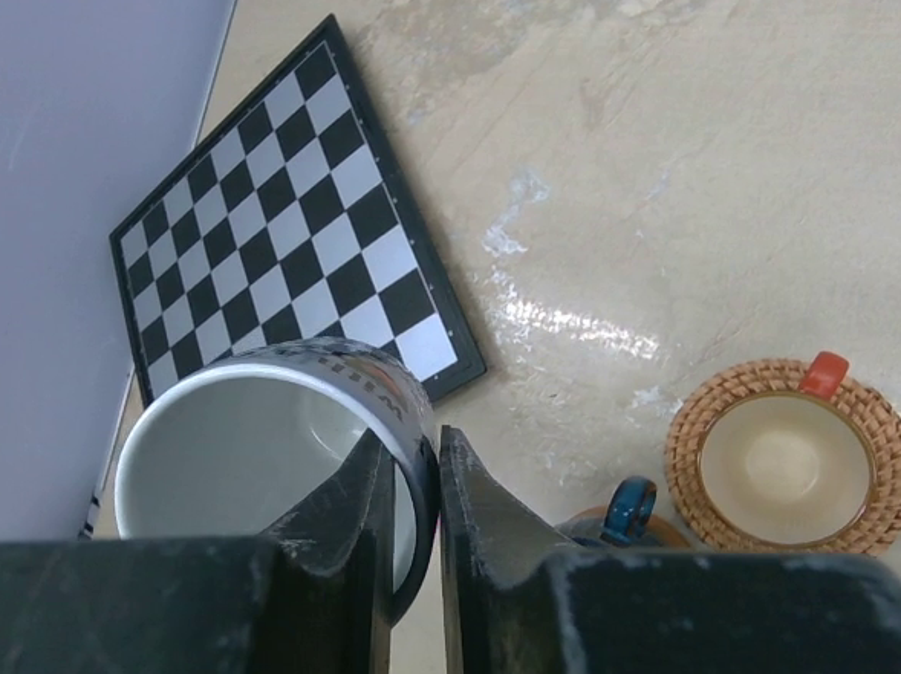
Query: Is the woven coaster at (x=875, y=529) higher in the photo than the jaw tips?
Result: no
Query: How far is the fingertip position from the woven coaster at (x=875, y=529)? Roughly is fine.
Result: 25 cm
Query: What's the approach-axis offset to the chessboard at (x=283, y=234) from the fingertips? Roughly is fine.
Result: 29 cm
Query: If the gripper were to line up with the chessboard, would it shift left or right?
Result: left
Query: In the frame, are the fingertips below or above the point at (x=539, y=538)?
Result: above
